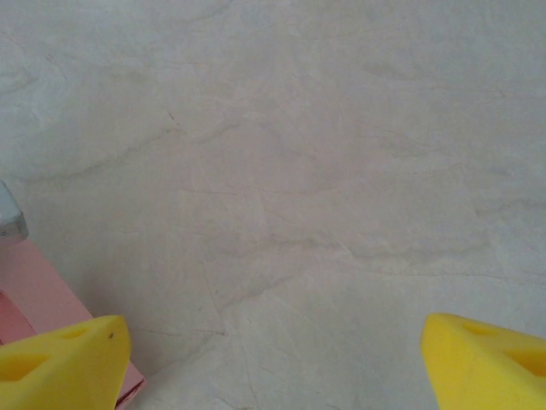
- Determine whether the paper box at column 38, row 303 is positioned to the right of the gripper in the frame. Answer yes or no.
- no
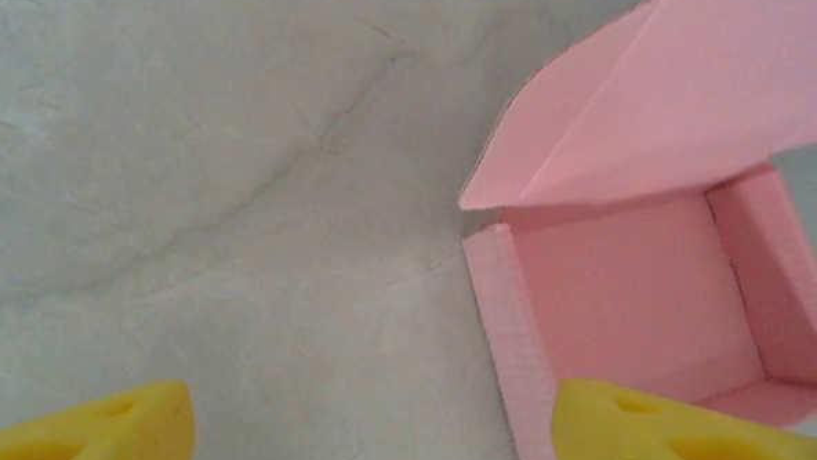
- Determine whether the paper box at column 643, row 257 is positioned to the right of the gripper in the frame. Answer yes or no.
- yes
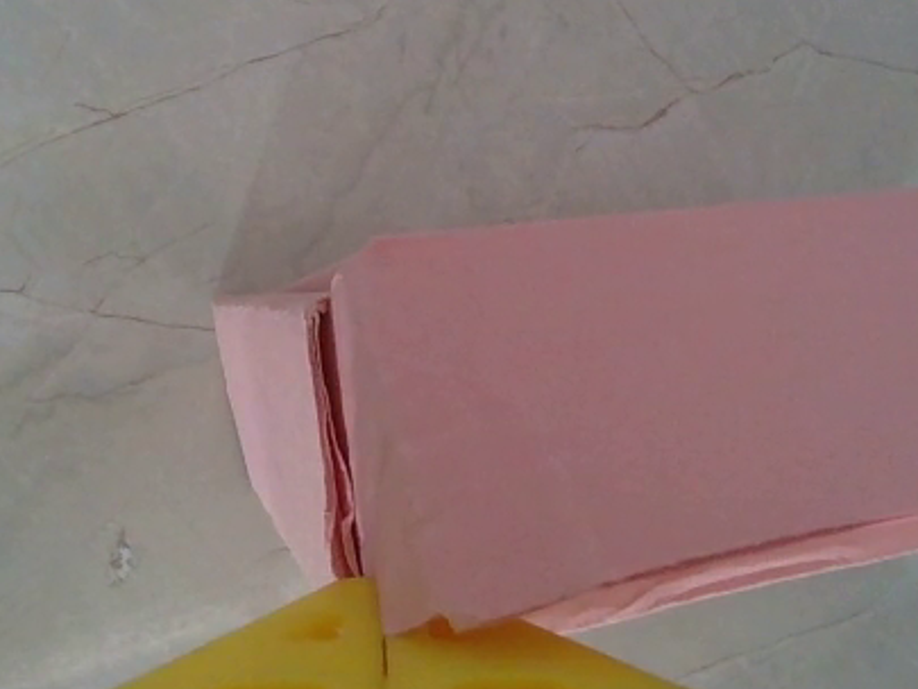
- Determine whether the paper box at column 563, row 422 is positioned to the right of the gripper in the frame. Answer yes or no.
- yes
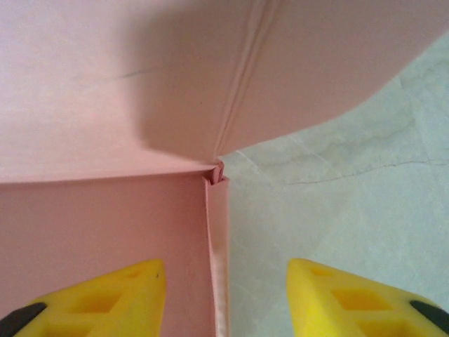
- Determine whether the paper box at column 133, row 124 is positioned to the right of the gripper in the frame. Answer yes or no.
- no
